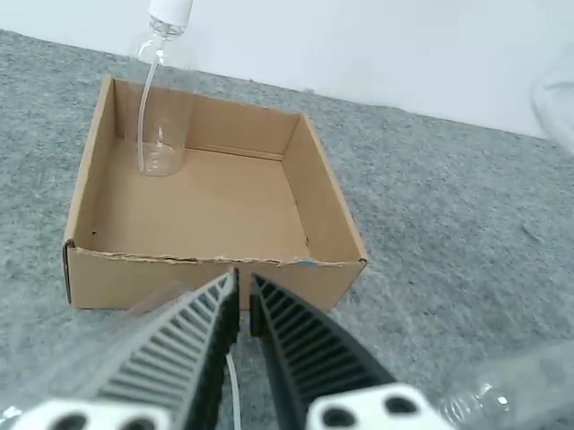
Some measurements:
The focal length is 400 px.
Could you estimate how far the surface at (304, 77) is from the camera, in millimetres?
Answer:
about 501 mm
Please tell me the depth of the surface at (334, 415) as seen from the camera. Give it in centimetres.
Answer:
about 7.3 cm
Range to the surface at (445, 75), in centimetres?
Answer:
about 51.7 cm
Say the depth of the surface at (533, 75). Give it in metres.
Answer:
about 0.535 m
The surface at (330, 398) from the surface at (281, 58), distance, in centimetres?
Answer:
about 45.7 cm
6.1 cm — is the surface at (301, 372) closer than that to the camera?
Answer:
no
